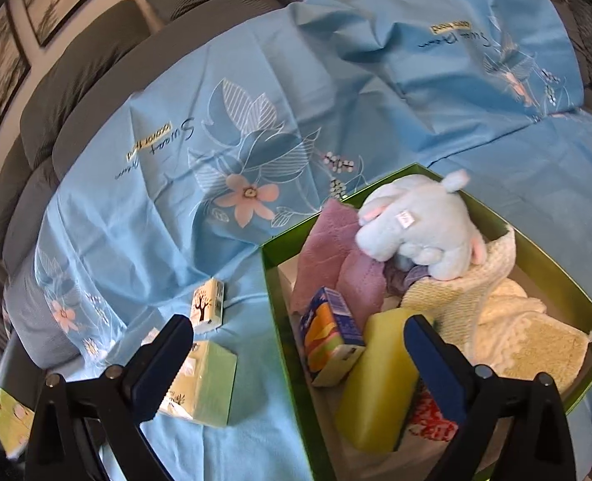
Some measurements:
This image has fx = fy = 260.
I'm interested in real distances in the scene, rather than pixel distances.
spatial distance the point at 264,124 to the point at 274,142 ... 2.7 cm
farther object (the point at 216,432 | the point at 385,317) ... The point at 216,432
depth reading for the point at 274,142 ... 31.1 cm
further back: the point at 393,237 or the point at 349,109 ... The point at 349,109
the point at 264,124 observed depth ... 29.9 cm
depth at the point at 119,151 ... 33.7 cm
